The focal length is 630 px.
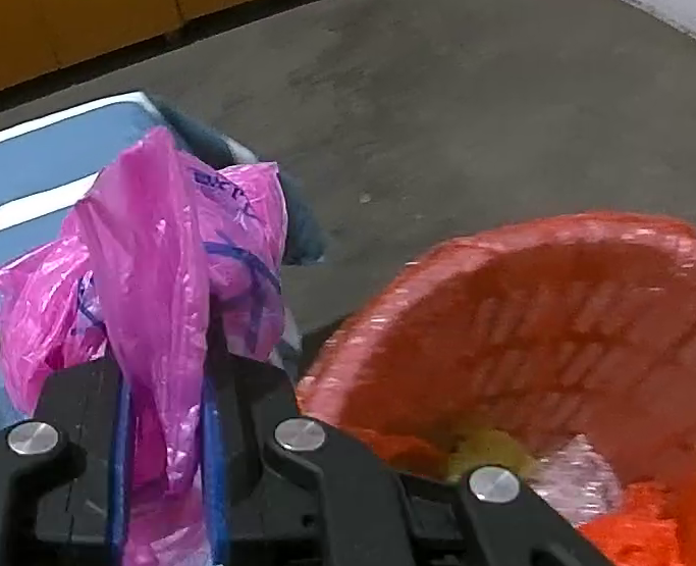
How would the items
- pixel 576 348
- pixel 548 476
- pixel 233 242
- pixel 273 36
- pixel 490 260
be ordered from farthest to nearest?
pixel 273 36 → pixel 548 476 → pixel 576 348 → pixel 490 260 → pixel 233 242

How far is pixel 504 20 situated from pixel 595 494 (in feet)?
4.659

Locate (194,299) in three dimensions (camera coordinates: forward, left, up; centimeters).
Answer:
(9.9, 2.4, -0.3)

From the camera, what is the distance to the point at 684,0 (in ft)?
4.358

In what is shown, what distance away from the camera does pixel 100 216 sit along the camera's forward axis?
10.3 centimetres

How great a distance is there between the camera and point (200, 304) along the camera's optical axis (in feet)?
0.325

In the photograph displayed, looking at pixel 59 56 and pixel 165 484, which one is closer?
pixel 165 484

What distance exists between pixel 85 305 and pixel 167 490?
0.122 ft

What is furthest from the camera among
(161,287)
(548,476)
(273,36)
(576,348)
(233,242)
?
(273,36)

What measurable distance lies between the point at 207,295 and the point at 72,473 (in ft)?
0.122

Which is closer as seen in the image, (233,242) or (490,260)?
(233,242)

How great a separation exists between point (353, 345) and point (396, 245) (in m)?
0.765

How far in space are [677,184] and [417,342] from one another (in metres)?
0.949

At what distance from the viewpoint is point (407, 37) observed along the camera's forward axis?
5.027 feet

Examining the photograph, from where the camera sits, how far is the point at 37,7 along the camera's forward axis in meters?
1.390

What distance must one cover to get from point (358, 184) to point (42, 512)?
112.3cm

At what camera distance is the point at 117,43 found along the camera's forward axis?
155.9cm

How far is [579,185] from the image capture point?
1.088m

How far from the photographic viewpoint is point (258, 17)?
1.718m

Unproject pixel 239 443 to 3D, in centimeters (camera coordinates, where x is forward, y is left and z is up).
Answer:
(8.5, 1.4, -2.2)

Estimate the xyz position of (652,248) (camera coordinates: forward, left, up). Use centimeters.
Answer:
(31.0, -16.6, 1.0)

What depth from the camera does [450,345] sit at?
13.55 inches
